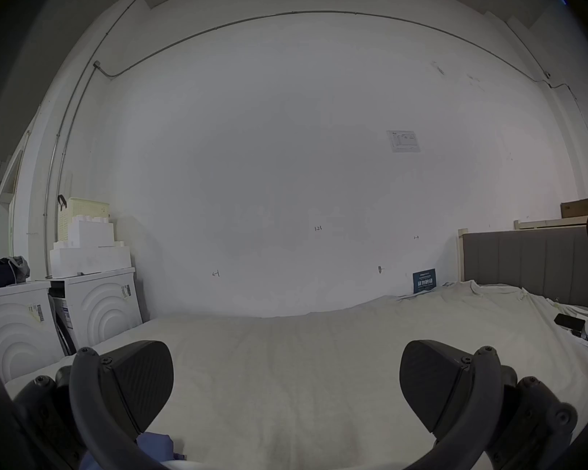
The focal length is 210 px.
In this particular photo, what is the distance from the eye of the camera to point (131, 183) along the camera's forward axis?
1.245 metres

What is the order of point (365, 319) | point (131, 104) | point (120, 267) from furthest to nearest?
point (131, 104), point (120, 267), point (365, 319)

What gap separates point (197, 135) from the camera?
48.26 inches

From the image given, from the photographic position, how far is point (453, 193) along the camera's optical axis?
113.3cm

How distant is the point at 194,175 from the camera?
121.5 centimetres

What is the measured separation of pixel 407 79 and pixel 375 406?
77.19 inches

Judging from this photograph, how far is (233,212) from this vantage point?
119.3cm

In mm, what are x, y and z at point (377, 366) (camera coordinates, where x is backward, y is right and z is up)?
(-481, 243, -373)

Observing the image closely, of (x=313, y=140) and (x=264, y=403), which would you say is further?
(x=313, y=140)

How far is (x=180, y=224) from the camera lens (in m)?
1.208

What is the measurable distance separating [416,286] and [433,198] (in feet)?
1.906

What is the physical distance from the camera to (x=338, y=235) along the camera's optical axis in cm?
115.9

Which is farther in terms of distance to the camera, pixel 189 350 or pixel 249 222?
pixel 249 222

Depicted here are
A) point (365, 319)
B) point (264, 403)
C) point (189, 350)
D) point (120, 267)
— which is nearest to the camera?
point (264, 403)

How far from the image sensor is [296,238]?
116.9 cm

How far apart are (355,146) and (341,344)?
43.18 inches

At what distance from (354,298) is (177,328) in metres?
0.995

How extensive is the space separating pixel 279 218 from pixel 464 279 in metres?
1.239

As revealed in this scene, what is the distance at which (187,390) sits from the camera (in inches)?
16.12

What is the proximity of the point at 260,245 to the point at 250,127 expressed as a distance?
770 mm

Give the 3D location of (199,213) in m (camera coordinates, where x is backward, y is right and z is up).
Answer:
(-1.204, -0.592, 0.135)

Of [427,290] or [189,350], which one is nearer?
[189,350]

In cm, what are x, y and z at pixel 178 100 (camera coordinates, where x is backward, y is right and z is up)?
(-125.0, -91.0, 109.1)
